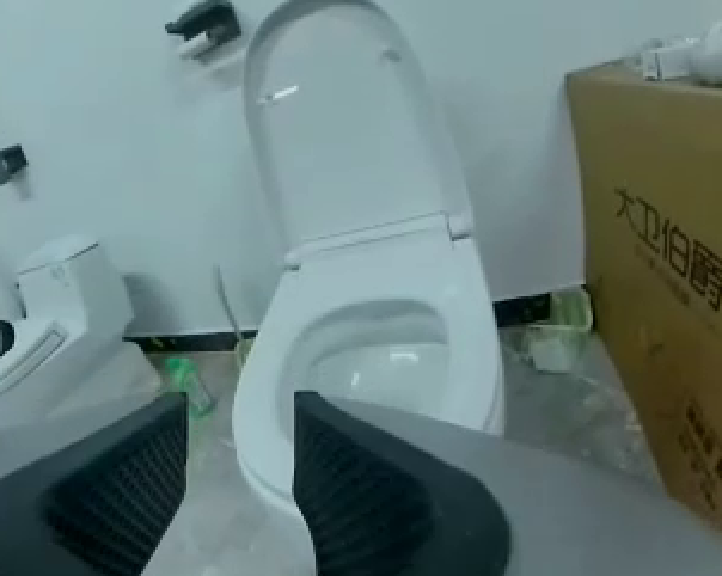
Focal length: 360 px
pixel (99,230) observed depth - 1.118 meters
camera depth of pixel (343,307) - 0.631 meters
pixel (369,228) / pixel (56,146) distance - 1.202 meters
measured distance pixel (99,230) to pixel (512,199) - 1.388 meters
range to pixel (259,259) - 1.101 meters
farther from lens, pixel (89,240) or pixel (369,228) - pixel (89,240)
